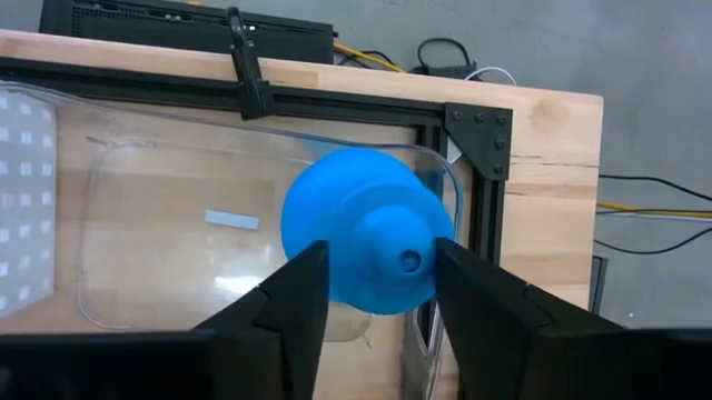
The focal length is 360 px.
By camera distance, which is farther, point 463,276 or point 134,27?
point 134,27

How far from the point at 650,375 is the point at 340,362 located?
0.298m

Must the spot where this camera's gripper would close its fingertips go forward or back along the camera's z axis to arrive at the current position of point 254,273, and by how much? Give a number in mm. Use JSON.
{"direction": "forward", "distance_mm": 182}

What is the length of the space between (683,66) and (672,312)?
2.907ft

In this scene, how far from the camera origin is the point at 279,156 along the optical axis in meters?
0.291

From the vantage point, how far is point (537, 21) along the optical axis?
1182mm

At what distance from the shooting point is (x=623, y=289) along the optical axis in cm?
125.8

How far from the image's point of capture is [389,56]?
109.7 centimetres

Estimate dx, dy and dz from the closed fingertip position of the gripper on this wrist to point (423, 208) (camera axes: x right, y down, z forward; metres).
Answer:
(0.011, -0.015, 0.002)

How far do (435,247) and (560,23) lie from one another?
55.42 inches

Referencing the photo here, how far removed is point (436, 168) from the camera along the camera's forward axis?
31.1cm

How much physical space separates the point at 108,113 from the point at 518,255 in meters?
0.363

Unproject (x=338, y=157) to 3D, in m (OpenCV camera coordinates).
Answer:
(-0.006, -0.015, 0.134)

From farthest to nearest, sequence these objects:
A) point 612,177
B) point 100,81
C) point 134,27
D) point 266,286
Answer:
point 612,177 > point 134,27 > point 100,81 > point 266,286

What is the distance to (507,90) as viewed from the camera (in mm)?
332

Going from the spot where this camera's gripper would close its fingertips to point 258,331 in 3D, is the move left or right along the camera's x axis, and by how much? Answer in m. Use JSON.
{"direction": "left", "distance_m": 0.025}

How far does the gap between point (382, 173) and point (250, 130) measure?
0.194 meters

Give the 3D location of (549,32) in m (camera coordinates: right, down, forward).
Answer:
(0.645, -0.545, 1.190)

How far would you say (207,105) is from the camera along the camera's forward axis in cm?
27.5

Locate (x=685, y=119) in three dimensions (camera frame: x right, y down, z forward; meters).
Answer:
(1.193, -0.280, 1.291)

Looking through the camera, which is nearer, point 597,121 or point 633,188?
point 597,121

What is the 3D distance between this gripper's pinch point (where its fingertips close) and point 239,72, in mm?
204

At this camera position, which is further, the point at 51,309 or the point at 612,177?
the point at 612,177

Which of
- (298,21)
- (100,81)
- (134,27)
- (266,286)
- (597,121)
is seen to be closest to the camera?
(266,286)

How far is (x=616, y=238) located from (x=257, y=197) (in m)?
1.386

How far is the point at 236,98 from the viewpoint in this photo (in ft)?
0.918

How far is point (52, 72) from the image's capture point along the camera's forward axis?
0.256m
